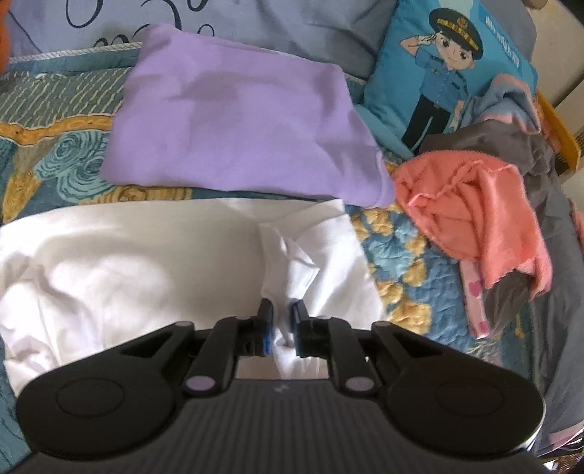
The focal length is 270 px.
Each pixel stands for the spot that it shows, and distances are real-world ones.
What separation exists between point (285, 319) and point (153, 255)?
3.94 inches

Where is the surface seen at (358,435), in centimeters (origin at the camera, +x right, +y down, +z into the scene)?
(1.6, 4.1, 4.3)

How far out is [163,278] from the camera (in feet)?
0.541

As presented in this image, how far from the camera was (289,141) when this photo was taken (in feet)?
0.728

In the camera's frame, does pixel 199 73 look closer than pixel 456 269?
Yes

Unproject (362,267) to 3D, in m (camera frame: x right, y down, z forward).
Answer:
(0.067, 0.024, 0.214)

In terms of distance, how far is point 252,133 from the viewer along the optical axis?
0.201 metres

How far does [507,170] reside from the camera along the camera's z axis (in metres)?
0.248

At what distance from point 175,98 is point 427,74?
32.4 cm

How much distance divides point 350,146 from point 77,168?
0.874 ft

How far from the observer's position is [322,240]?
0.199 metres

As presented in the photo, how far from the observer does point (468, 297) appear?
0.275 meters

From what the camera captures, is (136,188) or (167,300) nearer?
(167,300)

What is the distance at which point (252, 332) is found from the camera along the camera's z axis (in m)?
0.098

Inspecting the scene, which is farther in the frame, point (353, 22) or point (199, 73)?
point (353, 22)

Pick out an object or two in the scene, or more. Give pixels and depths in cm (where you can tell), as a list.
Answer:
- patterned quilt (47, 160)
- white garment (127, 263): 15.9 cm
- crumpled coral towel (474, 211): 27.2 cm
- folded purple garment (237, 116): 19.8 cm
- blue cartoon pillow (438, 73): 27.8 cm

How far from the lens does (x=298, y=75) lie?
0.271 meters

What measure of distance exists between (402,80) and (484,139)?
0.140 metres
